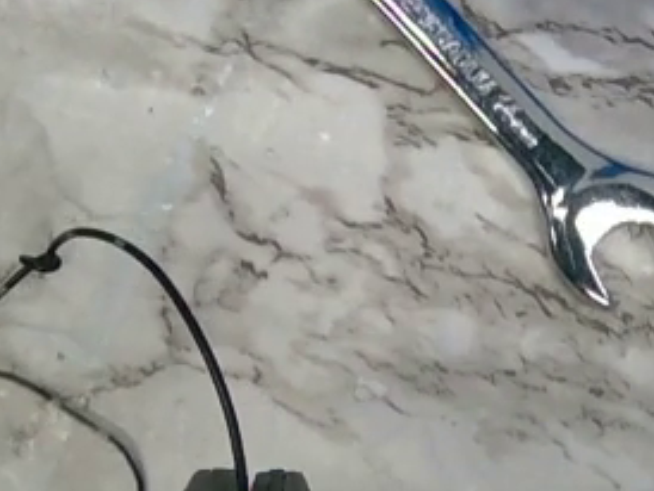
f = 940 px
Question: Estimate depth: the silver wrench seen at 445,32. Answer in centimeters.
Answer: ~20.6 centimeters

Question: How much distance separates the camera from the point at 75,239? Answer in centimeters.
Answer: ~21.4 centimeters

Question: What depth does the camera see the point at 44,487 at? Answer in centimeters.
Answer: ~21.4 centimeters

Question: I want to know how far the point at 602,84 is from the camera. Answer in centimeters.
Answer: ~20.8 centimeters

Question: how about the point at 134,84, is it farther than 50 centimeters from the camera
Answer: no

